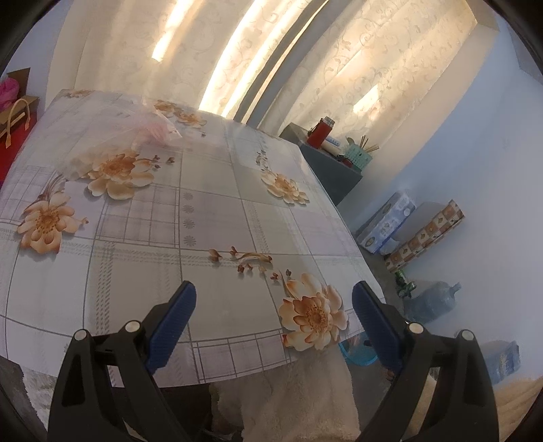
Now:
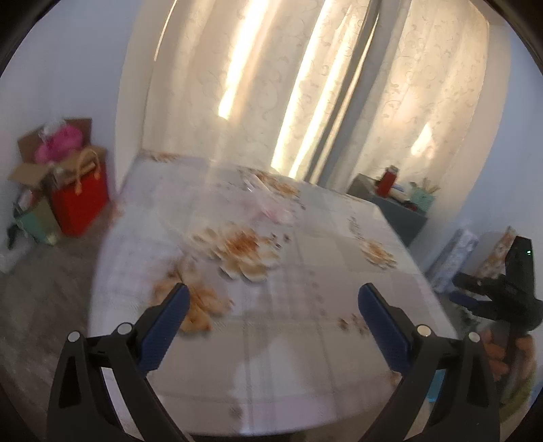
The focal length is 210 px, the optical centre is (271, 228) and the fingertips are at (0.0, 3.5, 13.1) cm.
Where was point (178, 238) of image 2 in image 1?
[59, 163]
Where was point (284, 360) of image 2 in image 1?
[127, 291]
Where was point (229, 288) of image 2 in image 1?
[88, 207]
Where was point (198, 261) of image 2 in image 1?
[69, 182]
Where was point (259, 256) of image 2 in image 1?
[131, 175]
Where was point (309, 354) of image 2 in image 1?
[160, 288]
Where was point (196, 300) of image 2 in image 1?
[55, 219]
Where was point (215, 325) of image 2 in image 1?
[64, 245]
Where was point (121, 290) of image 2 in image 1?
[1, 217]
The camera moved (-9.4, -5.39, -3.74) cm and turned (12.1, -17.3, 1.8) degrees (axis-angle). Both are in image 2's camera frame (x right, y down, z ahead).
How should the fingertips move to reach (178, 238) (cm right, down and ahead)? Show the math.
Match in image 1: (59, 163)
Lens distortion: too large to triangulate
Estimated depth ≈ 29.6 cm
Right of the camera ≈ -14.2 cm
Down from the camera ≈ 1.5 cm
From the fingertips = (right, down, depth) − fingertips = (-14.2, 1.5, 29.6) − (0.0, 3.5, 13.1) = (-14.2, -2.0, 16.5) cm
Would the fingertips close on that exact spot? no
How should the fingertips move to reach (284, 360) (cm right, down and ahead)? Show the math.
Match in image 1: (127, 291)
Lens distortion: too large to triangulate
Estimated depth ≈ 20.2 cm
Right of the camera ≈ 1.4 cm
Down from the camera ≈ 14.7 cm
From the fingertips = (right, down, depth) − fingertips = (1.4, 14.7, 20.2) − (0.0, 3.5, 13.1) = (1.4, 11.2, 7.1) cm
Would the fingertips close on that exact spot? no
